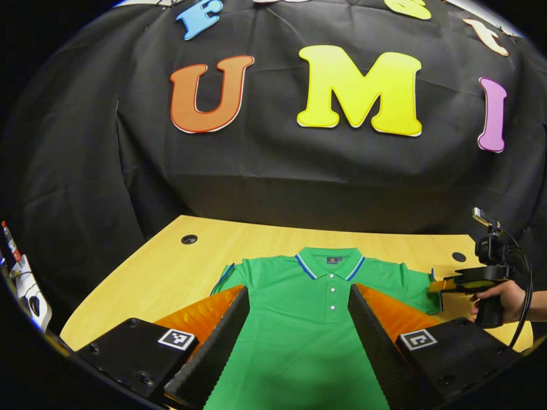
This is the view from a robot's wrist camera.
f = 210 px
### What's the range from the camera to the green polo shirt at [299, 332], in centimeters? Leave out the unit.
28.3

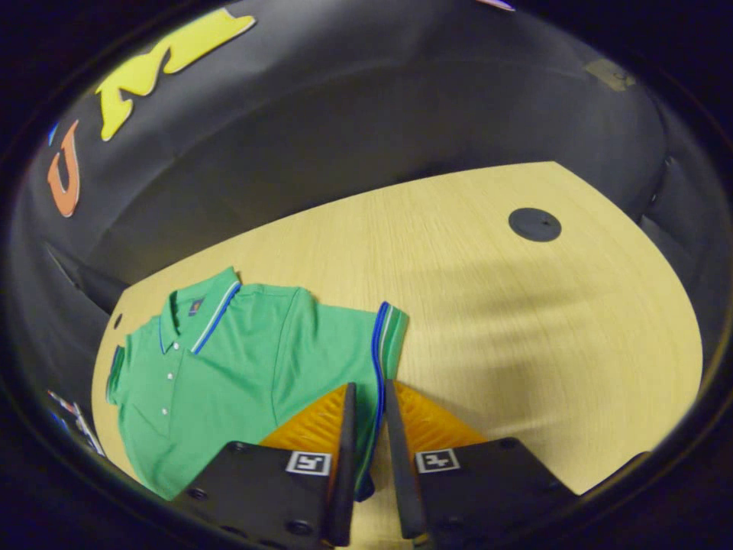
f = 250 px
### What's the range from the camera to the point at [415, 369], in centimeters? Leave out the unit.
14.1

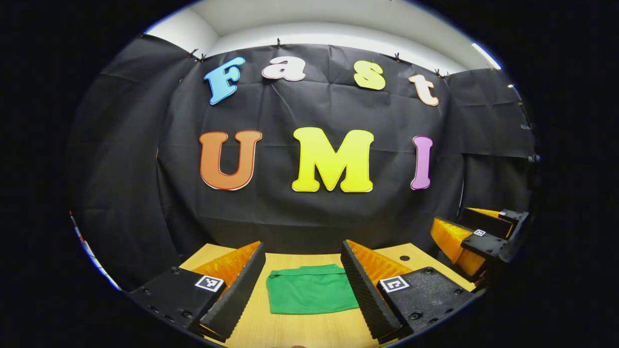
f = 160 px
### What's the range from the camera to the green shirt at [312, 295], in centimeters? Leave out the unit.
35.8

